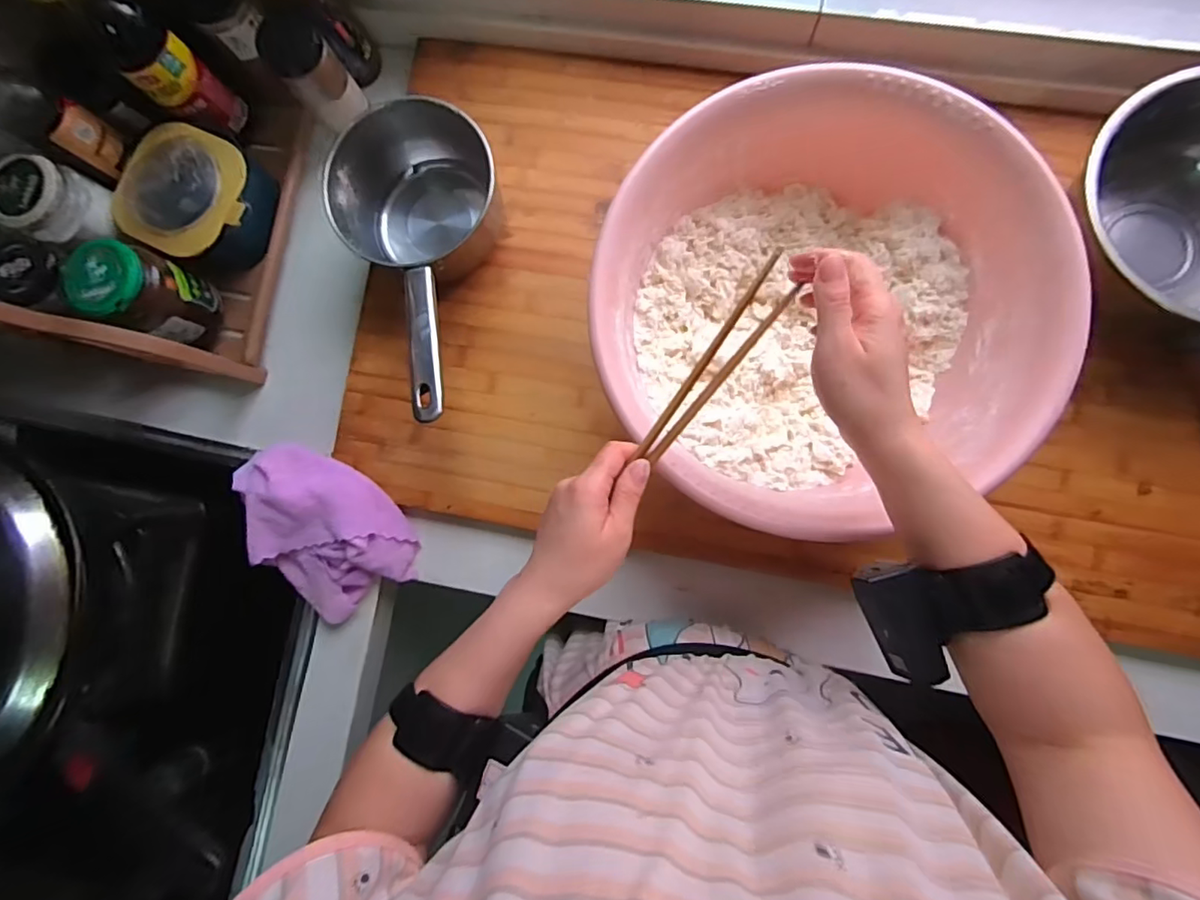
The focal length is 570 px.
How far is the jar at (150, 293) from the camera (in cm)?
50.8
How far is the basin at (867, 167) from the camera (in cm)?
46.1
